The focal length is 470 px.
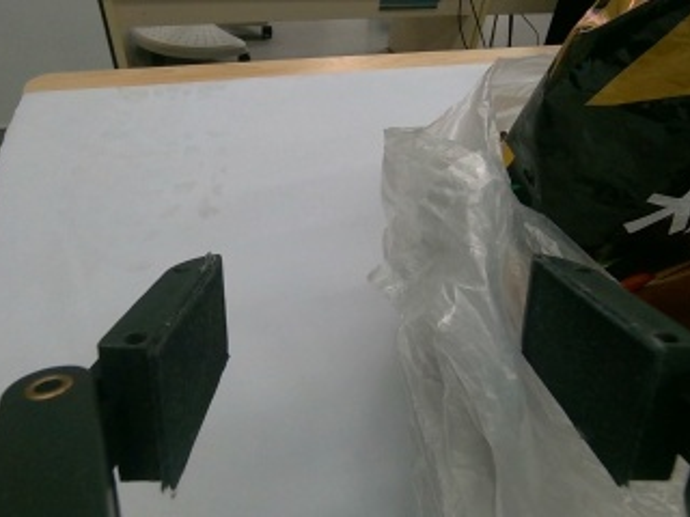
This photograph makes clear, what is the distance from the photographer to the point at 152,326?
0.070m

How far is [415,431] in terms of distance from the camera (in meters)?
0.192

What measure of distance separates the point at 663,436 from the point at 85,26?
1438 millimetres

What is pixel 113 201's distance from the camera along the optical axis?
10.97 inches

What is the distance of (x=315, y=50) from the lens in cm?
194.9

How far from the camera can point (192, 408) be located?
8.1cm

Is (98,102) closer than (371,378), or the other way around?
(371,378)

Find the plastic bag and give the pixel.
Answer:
(453, 268)

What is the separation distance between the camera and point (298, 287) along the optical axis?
0.246m

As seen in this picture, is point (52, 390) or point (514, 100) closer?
point (52, 390)

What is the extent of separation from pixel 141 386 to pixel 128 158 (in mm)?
287

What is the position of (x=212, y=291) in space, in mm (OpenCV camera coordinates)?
(-27, 7, 93)

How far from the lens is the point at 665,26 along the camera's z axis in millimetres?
109

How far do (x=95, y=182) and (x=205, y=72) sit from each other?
0.654 feet

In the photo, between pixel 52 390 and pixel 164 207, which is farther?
pixel 164 207

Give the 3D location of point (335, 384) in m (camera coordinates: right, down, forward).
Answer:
(-0.005, 0.056, 0.208)

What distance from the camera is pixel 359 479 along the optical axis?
18.0 cm
